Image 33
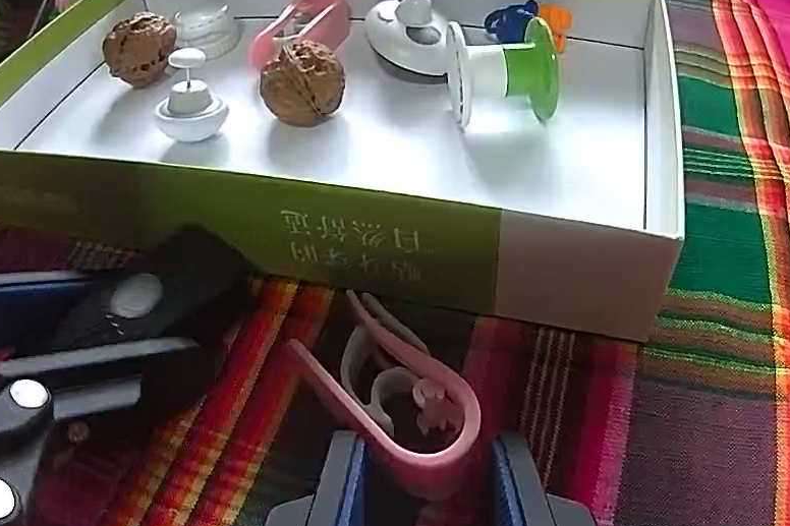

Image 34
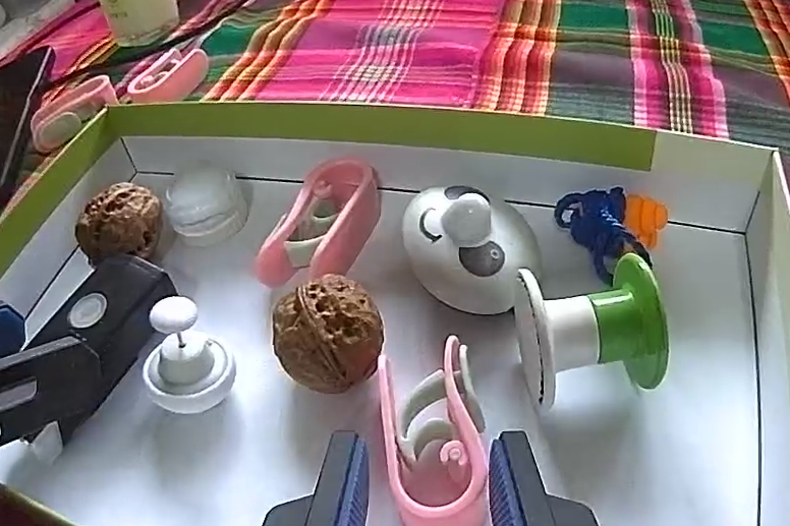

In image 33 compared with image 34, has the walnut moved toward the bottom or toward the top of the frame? Toward the top.
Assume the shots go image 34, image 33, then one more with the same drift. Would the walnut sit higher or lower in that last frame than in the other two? Higher.
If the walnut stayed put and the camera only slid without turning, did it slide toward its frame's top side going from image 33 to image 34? Yes.
